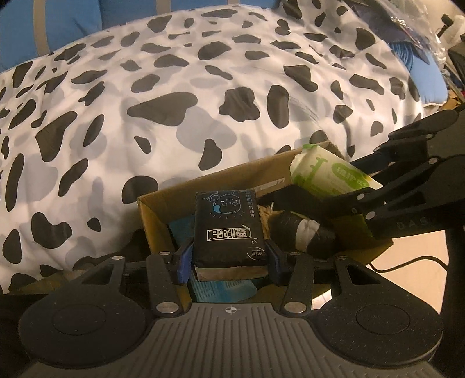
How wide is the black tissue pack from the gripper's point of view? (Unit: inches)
1.8

